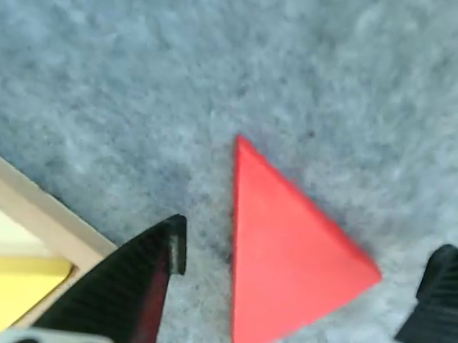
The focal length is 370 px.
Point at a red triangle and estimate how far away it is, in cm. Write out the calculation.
Position in the image: (300, 269)
Opposite edges: (234, 243), (356, 246)
Span in the image = √((356 − 234)² + (246 − 243)²) = 122 px
Actual span ≈ 4.0 cm
Distance from the camera = focal length × actual span ÷ span in the image = 370 × 4.0 ÷ 122 = 12.1 cm
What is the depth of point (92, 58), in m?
0.103
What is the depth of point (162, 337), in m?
0.146
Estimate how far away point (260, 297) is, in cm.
13.0
